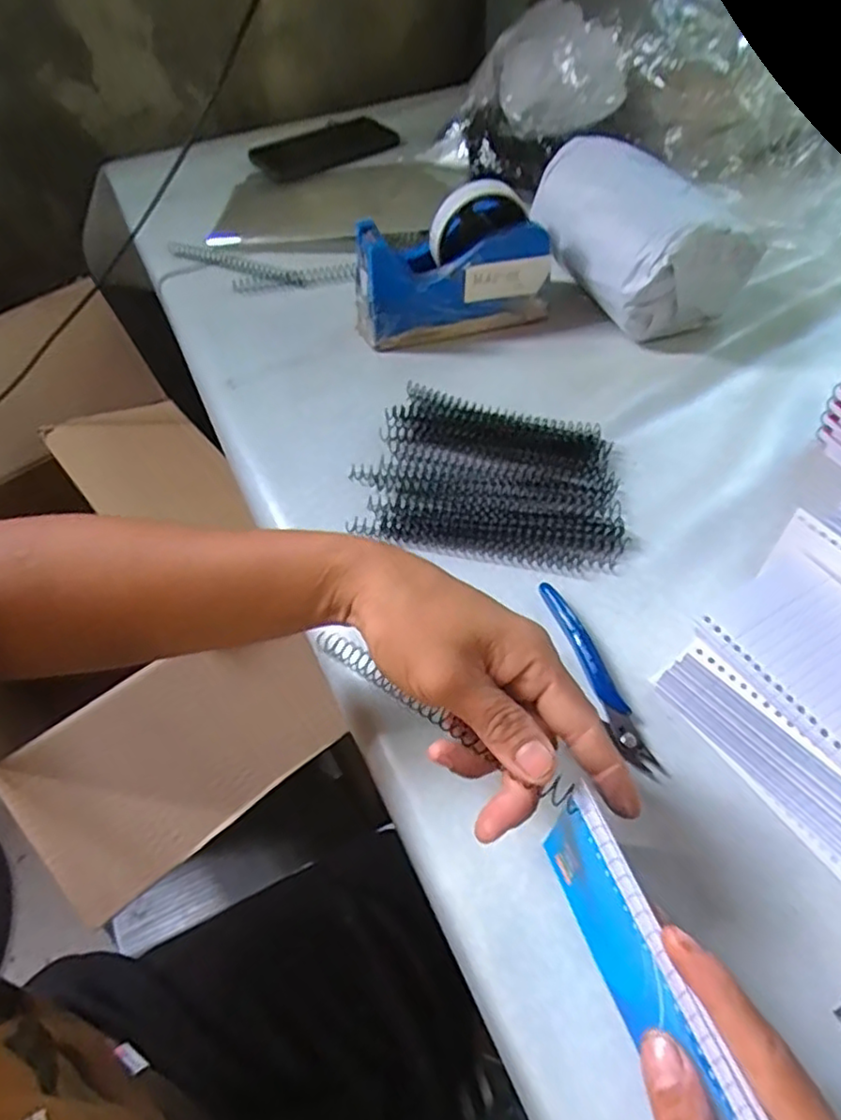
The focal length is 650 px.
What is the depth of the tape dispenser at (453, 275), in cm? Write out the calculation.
Opposite edges: (355, 265), (550, 265)
Actual span: about 16.0 cm
Apparent span = 550 - 355 = 195 px
Depth = focal length * actual span / apparent span = 650 * 16.0 / 195 = 53.3 cm
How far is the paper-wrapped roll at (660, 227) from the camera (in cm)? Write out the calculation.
Opposite edges: (556, 152), (720, 316)
Actual span: about 19.7 cm
Apparent span = sqrt((720 - 556)^2 + (316 - 152)^2) = 232 px
Depth = focal length * actual span / apparent span = 650 * 19.7 / 232 = 55.2 cm
